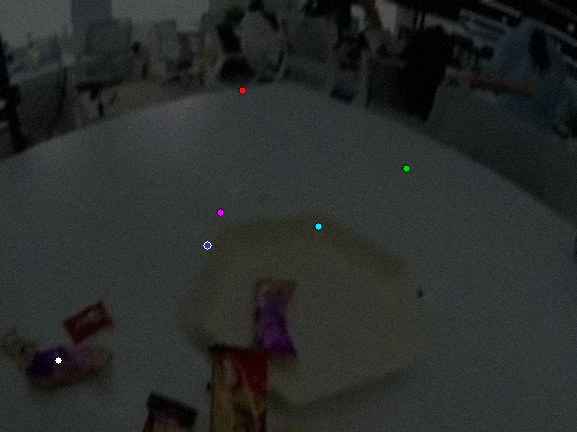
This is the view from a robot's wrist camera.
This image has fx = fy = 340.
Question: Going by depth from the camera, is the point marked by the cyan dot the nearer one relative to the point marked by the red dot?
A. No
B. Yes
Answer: B

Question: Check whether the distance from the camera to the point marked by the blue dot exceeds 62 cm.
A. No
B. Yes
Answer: A

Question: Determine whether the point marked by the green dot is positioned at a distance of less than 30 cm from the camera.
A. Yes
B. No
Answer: B

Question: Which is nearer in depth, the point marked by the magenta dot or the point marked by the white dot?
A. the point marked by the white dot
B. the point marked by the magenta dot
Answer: A

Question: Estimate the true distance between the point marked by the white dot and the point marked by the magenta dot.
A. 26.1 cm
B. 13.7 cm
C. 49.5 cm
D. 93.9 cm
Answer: A

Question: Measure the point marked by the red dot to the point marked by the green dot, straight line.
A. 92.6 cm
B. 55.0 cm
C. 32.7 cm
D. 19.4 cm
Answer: B

